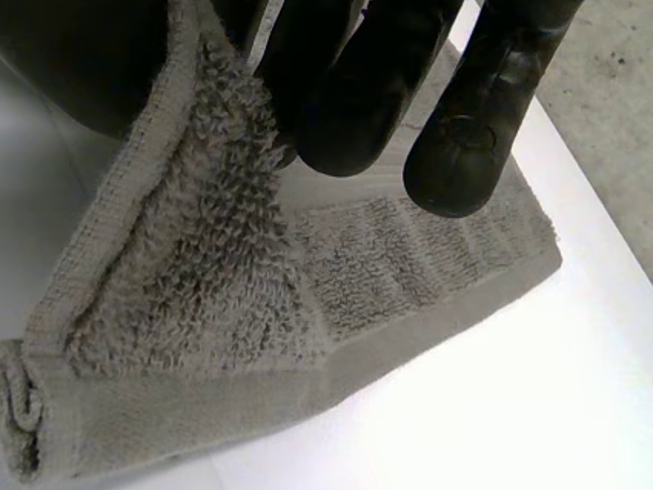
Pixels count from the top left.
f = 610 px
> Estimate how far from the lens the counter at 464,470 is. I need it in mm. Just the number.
241
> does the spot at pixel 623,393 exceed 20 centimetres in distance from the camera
yes
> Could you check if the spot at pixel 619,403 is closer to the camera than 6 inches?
no
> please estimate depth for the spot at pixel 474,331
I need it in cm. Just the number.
29.4
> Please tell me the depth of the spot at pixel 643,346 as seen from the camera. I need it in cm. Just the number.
48.5
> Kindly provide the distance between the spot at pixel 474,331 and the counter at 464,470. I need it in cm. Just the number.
7.2
